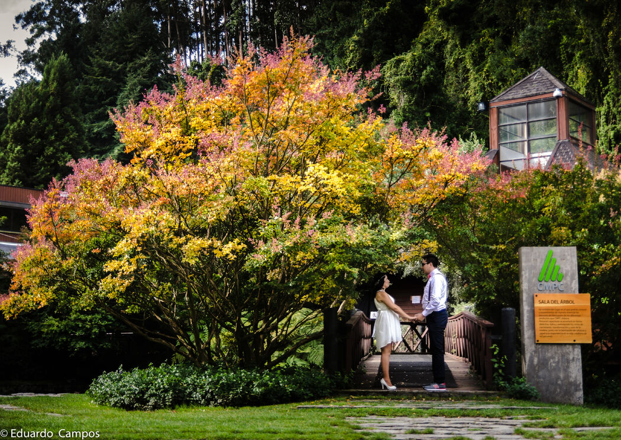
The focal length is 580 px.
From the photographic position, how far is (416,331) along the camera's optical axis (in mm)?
14273

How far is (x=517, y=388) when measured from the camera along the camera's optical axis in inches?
314

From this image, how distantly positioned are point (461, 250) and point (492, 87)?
19348 mm

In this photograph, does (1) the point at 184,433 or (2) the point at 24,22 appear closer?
(1) the point at 184,433

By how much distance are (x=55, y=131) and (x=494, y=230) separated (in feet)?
110

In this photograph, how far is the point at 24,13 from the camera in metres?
50.9

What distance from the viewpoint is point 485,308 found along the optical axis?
11.3m

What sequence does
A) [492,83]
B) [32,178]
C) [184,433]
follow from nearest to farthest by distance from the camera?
[184,433] < [492,83] < [32,178]

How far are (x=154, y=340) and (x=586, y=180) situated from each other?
8605mm

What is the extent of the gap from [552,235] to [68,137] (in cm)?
3391

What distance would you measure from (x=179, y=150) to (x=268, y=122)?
173 centimetres

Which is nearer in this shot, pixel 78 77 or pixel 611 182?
pixel 611 182

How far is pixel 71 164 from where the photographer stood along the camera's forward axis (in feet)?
33.3

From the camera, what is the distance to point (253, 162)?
32.8 ft

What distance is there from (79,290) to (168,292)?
5.66ft

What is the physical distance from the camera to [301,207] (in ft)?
33.2

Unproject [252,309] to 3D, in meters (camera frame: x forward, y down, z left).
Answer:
(10.83, 1.67, 1.09)

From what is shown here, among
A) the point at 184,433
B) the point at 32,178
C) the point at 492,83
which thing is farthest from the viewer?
the point at 32,178

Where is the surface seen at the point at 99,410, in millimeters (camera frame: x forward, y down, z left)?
(8586, 2823, 3135)

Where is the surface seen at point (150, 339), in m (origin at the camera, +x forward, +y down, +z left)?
(11.21, 2.30, 3.10)

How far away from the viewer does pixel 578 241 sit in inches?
376

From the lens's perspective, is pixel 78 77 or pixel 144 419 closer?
pixel 144 419

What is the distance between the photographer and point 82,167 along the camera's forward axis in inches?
401
